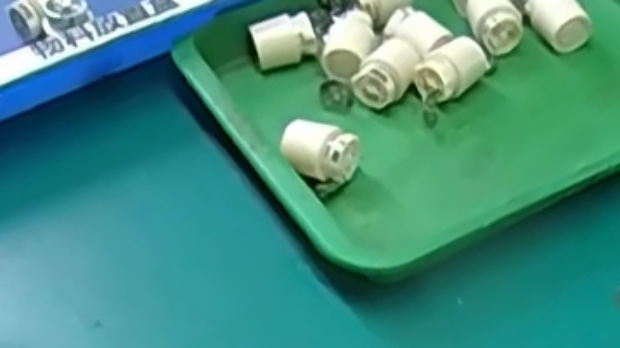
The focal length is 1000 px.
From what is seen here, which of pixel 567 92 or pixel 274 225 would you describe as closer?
pixel 274 225

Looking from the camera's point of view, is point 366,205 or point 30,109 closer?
point 366,205

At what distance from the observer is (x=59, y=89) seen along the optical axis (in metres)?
0.436

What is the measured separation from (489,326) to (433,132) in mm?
95

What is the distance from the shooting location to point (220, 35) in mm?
443

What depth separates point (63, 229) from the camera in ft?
1.279

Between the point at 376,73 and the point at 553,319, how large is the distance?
0.417ft

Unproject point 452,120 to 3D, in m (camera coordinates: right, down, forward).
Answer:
(0.059, -0.022, 0.414)

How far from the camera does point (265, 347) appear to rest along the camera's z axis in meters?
0.345

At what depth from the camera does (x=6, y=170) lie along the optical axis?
41.5 centimetres

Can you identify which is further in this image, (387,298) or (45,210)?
(45,210)

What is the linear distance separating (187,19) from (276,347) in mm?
154

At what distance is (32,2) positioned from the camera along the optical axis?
44.6cm

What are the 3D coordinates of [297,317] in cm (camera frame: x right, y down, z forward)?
(-0.5, 5.1, 35.2)

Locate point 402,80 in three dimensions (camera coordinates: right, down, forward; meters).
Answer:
(0.039, -0.039, 0.416)

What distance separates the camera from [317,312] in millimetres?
354

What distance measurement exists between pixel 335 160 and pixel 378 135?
0.036m

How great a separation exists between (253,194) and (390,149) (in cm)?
5.9

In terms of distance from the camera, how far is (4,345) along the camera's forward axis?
1.161ft

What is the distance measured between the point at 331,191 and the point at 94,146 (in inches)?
4.11

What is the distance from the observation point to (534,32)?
17.60 inches
